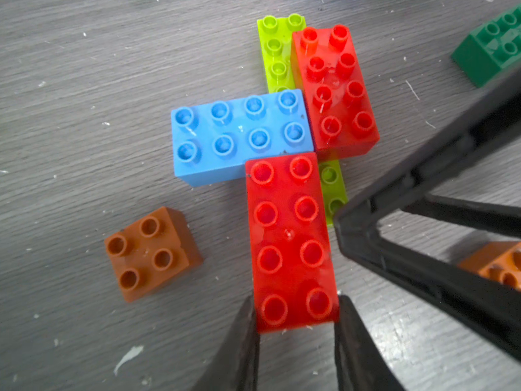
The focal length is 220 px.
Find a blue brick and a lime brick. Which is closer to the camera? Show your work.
Blue brick: at (238, 131), depth ≈ 10.1 cm
Lime brick: at (275, 51), depth ≈ 13.2 cm
Depths: 10.1 < 13.2
Closer: blue brick
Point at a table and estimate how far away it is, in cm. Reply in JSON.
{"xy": [56, 79], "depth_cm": 14.5}
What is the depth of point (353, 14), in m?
0.172
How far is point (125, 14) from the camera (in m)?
0.160
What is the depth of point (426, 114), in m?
0.154
